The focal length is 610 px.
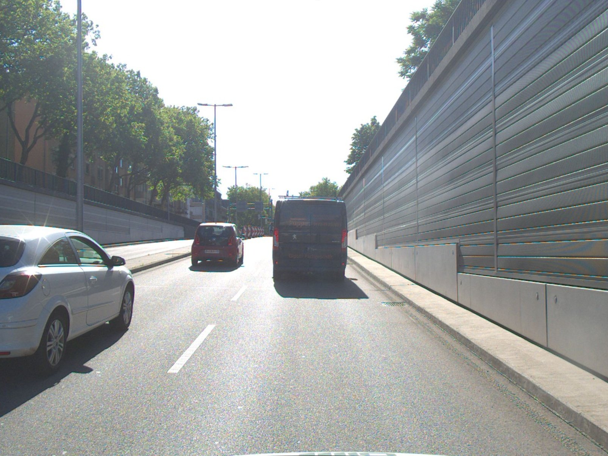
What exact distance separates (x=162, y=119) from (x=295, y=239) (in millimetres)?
58311

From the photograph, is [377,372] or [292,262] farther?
[292,262]

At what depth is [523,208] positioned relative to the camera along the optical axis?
784 centimetres

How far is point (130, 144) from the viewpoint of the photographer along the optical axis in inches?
2302

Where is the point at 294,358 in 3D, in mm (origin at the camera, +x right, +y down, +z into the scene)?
(-110, 1463, 7232)

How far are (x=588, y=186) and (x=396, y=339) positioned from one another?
132 inches

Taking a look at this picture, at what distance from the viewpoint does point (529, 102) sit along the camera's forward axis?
25.1 feet

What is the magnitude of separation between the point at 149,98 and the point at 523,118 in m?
66.3

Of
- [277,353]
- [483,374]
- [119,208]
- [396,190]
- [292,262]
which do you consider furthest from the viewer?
[119,208]

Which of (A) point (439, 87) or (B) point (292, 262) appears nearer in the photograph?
(A) point (439, 87)

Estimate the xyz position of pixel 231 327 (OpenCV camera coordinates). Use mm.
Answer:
(-1096, 1427, 9262)

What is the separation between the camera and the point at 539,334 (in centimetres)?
731

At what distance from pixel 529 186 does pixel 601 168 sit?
1856 millimetres

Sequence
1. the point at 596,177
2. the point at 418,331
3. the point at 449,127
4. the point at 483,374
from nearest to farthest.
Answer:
1. the point at 596,177
2. the point at 483,374
3. the point at 418,331
4. the point at 449,127

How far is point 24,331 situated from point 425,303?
7.57 m

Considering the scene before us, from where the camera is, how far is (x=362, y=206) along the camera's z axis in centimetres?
2810

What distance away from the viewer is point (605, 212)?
5.74 meters

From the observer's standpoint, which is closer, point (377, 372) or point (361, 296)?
point (377, 372)

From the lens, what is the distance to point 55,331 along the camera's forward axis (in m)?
6.11

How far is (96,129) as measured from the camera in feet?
175

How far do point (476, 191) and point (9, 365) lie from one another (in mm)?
7299

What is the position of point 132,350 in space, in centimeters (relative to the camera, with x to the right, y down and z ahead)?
(-210, 143, 756)

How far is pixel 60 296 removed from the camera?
6247 mm
